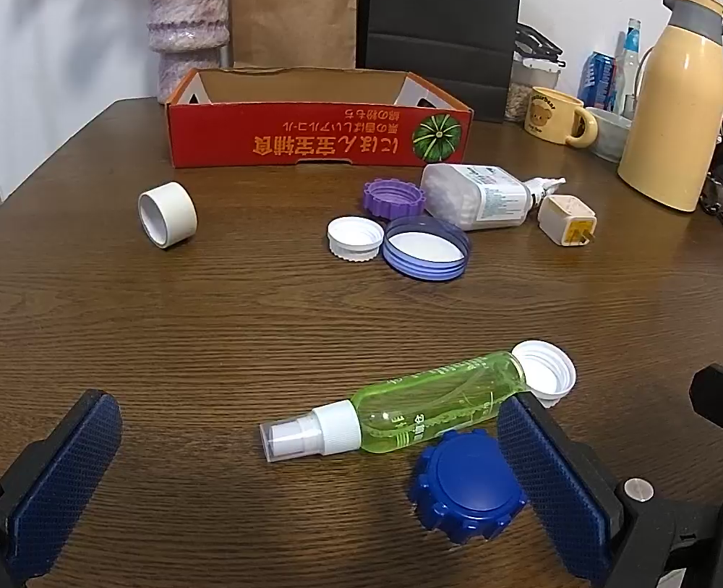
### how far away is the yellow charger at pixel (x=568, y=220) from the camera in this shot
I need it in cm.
36.5 cm.

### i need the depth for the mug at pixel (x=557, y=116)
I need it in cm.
About 63.3 cm from the camera.

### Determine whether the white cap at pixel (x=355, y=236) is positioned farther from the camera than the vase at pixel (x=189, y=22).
no

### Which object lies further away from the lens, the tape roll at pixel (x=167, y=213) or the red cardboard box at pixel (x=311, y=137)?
It would be the red cardboard box.

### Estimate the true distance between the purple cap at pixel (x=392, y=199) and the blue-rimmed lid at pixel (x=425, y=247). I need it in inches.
That's roughly 2.4 in.

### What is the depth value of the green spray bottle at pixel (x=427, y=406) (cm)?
Close to 19.6 cm.

